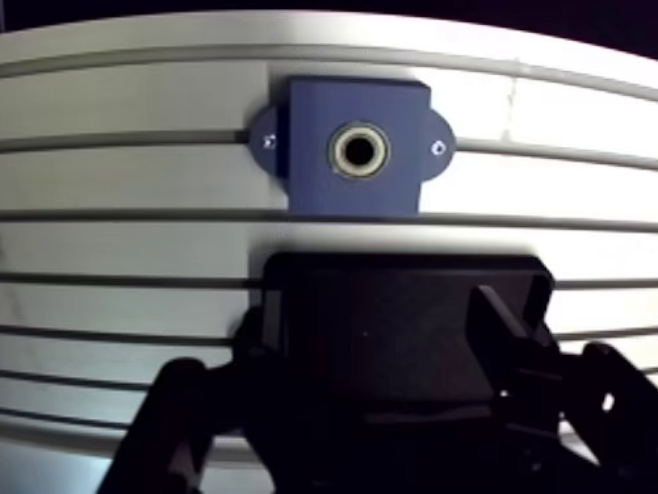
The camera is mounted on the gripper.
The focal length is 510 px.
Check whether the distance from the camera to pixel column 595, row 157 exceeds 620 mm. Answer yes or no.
no
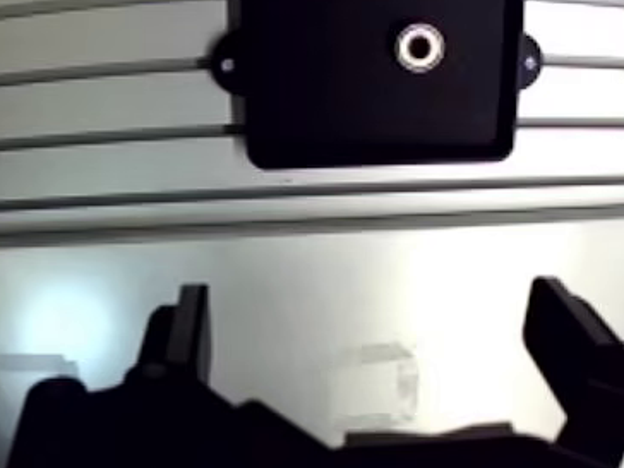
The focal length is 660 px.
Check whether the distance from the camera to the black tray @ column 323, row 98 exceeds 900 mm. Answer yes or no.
no
